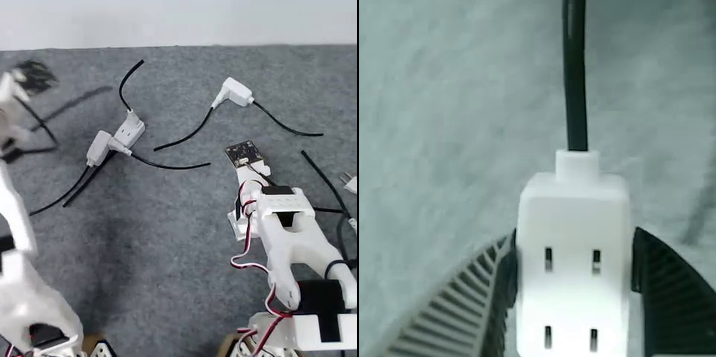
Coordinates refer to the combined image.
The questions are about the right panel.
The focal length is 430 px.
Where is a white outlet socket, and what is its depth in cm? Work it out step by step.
Location: (571, 277)
Edge pixels: (519, 255), (631, 261)
Size in pixels = √((631 − 519)² + (261 − 255)²) = 112 px
Physical size ≈ 3.0 cm
Distance from the camera = focal length × physical size ÷ size in pixels = 430 × 3.0 ÷ 112 = 11.5 cm
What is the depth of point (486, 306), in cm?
9.4
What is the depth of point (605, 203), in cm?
11.1
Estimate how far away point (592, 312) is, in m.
0.12
